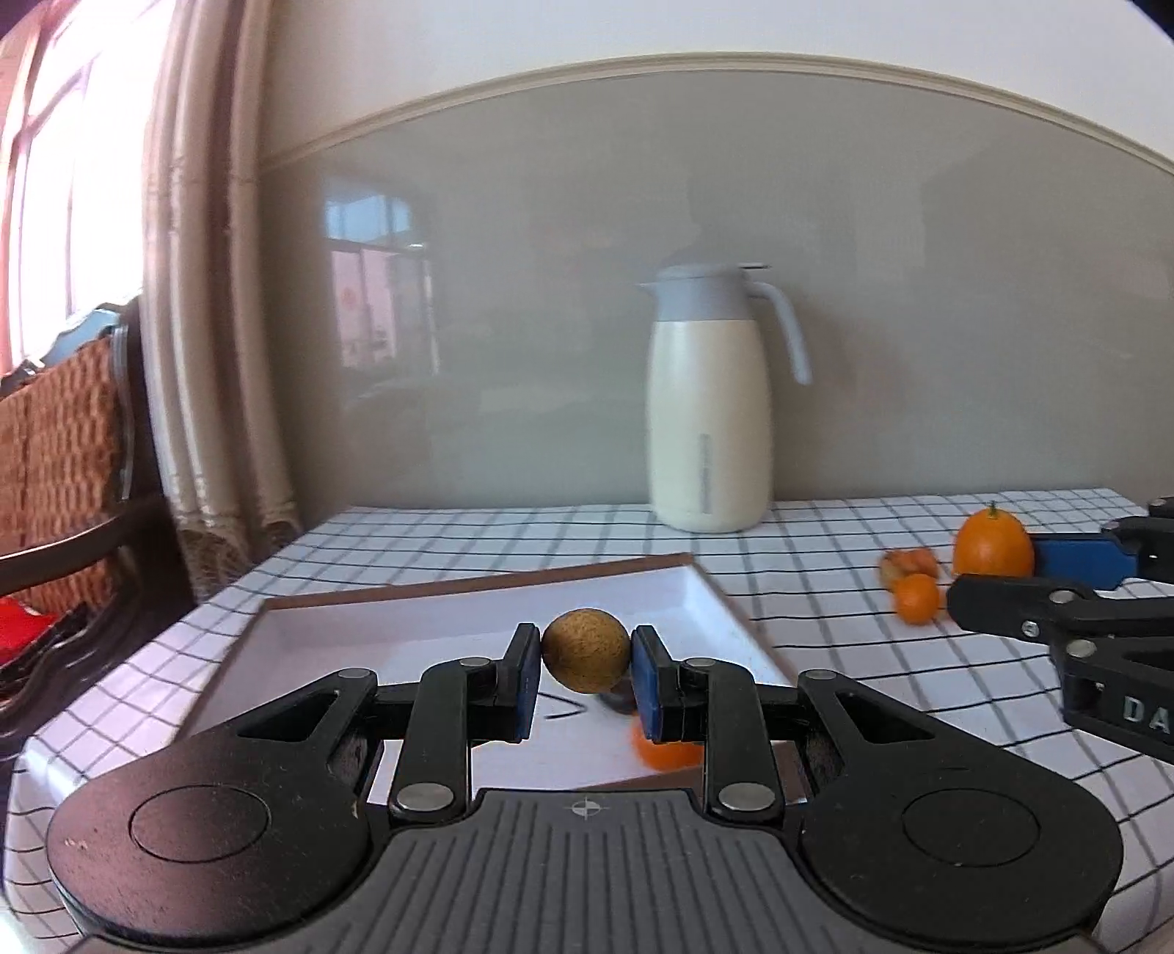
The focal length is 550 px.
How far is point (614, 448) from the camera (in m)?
0.676
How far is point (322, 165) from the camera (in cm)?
61.7
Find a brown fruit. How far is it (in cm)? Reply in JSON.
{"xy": [585, 643], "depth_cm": 14.2}
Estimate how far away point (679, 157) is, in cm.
55.4
